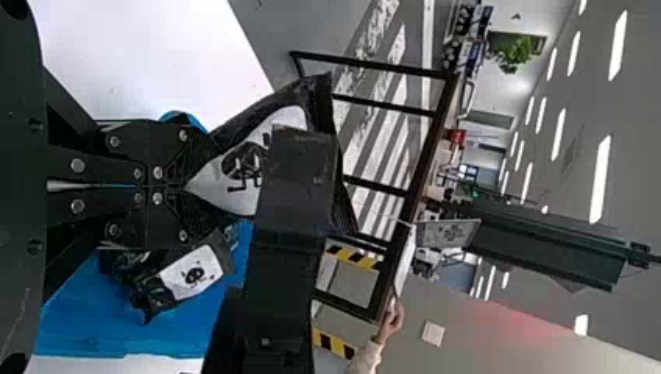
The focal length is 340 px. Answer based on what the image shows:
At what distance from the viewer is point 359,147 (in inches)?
139.49

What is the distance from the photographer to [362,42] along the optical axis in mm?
2872

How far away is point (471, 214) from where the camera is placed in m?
1.807

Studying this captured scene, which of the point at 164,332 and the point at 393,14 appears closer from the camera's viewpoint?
the point at 164,332

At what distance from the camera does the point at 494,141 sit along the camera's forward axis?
930.8 centimetres

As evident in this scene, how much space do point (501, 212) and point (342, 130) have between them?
1603mm

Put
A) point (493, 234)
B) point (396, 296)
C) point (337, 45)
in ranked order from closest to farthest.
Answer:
1. point (396, 296)
2. point (493, 234)
3. point (337, 45)

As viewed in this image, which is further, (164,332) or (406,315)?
(406,315)

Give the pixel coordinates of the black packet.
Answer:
[237,178]

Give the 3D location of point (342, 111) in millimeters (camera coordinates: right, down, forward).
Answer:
(97, -639, 2898)

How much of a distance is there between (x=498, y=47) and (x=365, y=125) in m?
7.248

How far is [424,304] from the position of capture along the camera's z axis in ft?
7.687

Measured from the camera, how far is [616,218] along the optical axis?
3.600m

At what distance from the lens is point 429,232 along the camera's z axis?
136.8cm

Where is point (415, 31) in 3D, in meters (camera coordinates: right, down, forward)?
(1.117, -2.038, 4.438)

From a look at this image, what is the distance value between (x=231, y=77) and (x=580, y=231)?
1.828 m

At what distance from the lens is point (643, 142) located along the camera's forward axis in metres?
3.550

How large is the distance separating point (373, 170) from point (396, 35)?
159.5 centimetres
